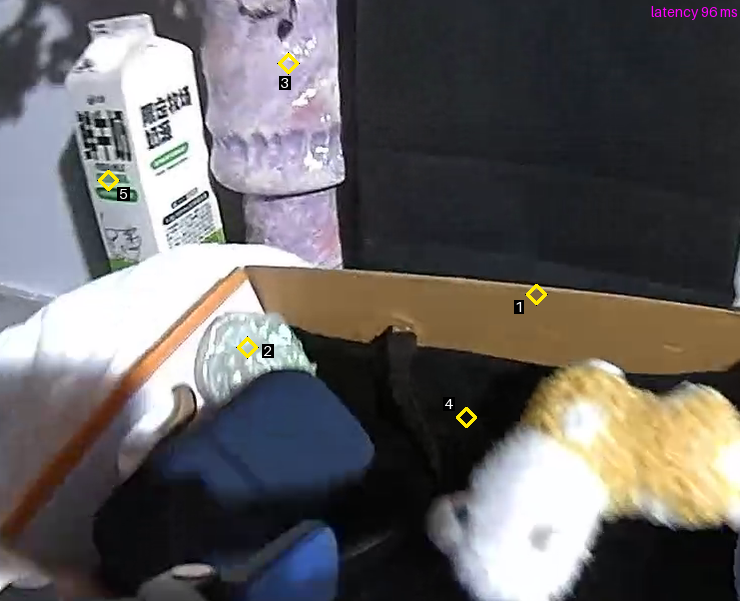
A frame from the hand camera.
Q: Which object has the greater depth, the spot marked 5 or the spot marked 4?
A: The spot marked 5
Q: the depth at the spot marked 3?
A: Approx. 482 millimeters
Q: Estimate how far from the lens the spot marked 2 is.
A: Approx. 387 millimeters
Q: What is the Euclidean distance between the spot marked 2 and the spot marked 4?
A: Approx. 120 millimeters
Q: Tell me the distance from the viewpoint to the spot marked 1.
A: Approx. 369 millimeters
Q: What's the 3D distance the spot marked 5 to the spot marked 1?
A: Approx. 343 millimeters
